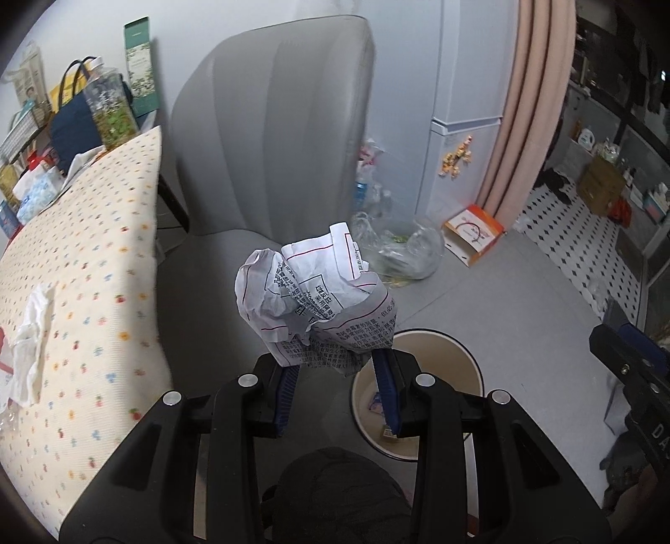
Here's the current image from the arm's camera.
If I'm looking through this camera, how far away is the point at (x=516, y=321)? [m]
Its depth is about 0.853 meters.
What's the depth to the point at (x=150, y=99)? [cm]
53.3 centimeters or so.
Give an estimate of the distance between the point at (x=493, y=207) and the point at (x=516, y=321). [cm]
roughly 55.4 centimeters
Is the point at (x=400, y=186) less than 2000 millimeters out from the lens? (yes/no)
Yes
